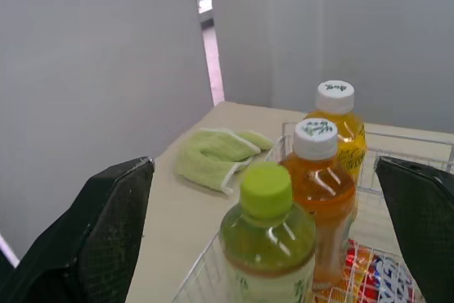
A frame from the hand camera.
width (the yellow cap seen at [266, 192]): 1 in
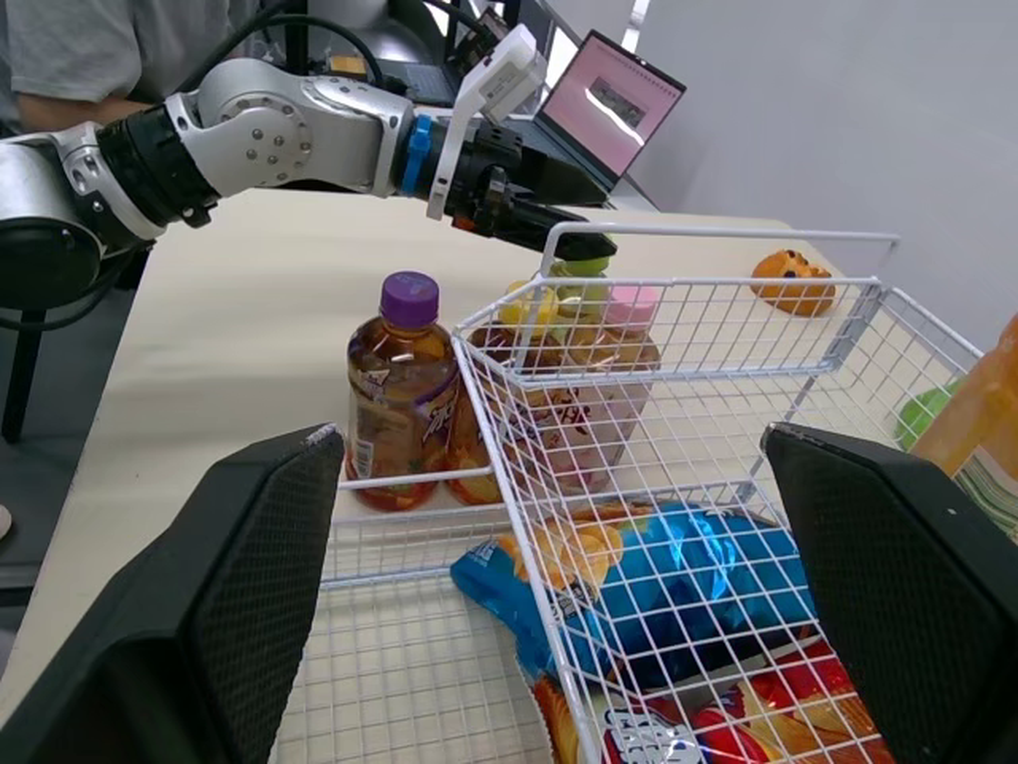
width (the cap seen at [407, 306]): 1 in
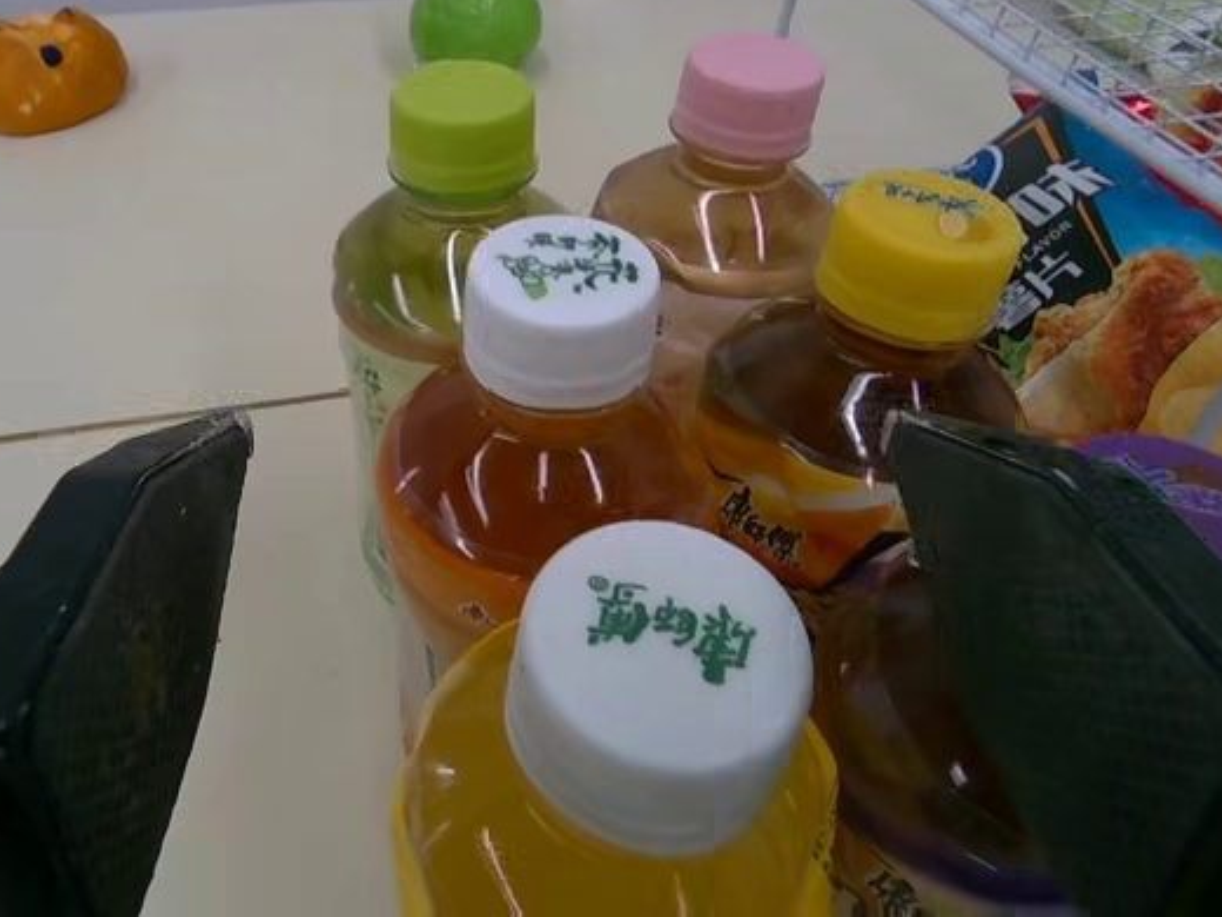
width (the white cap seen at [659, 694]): 1 in
